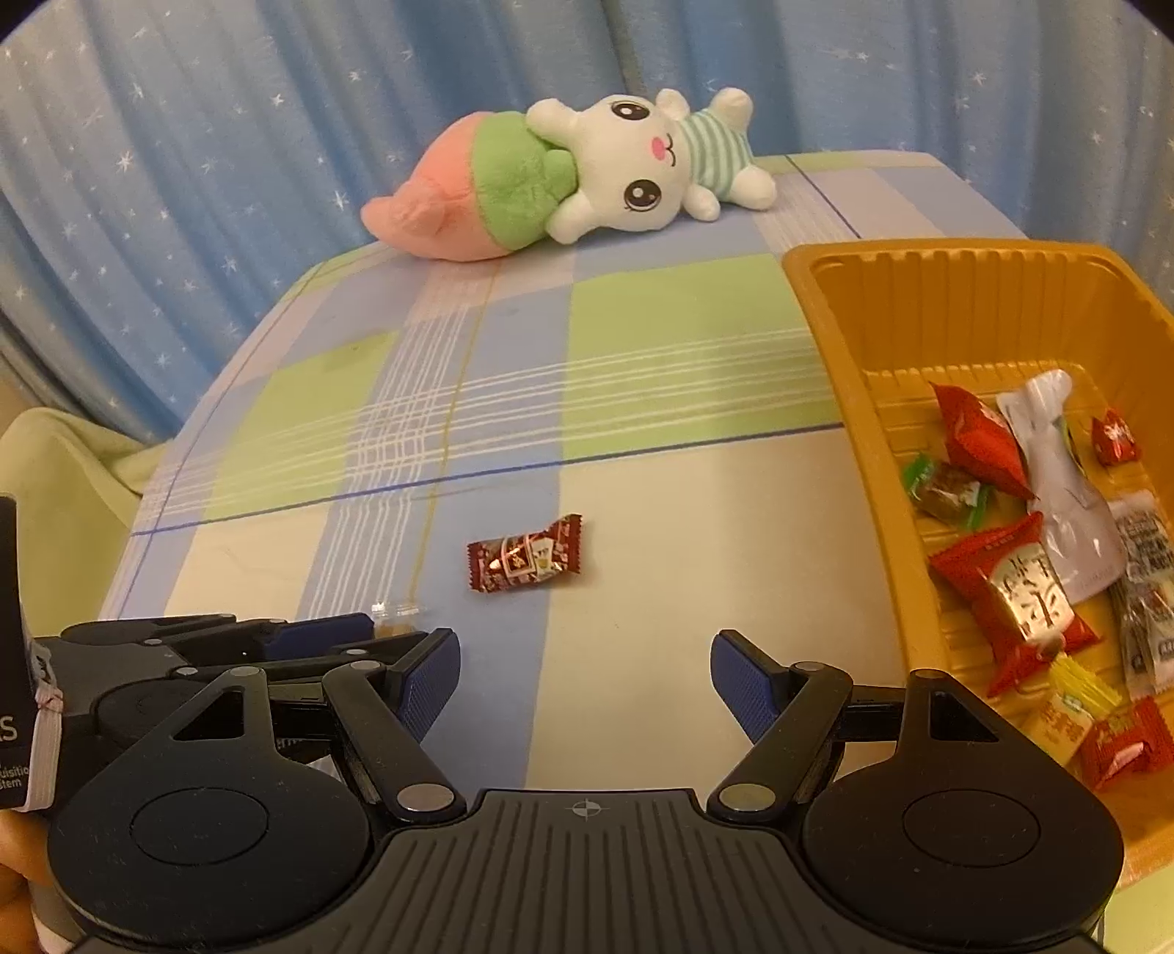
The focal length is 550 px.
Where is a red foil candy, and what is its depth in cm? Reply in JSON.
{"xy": [532, 558], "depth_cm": 23.2}
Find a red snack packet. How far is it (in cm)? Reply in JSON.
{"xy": [980, 442], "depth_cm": 17.6}
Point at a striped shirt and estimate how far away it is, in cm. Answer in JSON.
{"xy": [719, 153], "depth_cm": 36.9}
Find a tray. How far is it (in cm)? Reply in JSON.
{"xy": [980, 316], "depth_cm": 21.6}
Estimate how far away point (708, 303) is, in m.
0.328
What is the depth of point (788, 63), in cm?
43.3
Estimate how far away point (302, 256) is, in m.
0.677
